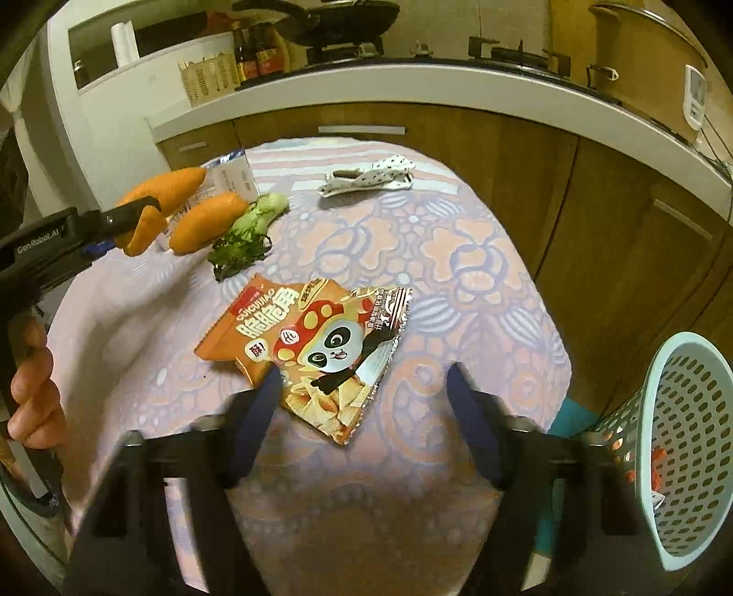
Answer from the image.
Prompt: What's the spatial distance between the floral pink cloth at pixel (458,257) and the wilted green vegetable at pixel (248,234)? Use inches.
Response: The direct distance between the floral pink cloth at pixel (458,257) and the wilted green vegetable at pixel (248,234) works out to 6 in.

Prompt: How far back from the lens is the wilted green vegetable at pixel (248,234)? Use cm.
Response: From the viewpoint of this photo, the wilted green vegetable at pixel (248,234) is 20 cm away.

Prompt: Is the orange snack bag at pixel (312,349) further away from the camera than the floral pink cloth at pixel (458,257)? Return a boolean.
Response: False

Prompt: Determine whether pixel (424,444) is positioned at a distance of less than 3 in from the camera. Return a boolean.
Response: False

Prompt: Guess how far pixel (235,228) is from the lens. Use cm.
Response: In camera coordinates, pixel (235,228) has a depth of 20 cm.

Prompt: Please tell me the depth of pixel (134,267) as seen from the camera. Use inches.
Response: The z-distance from the camera to pixel (134,267) is 9 in.

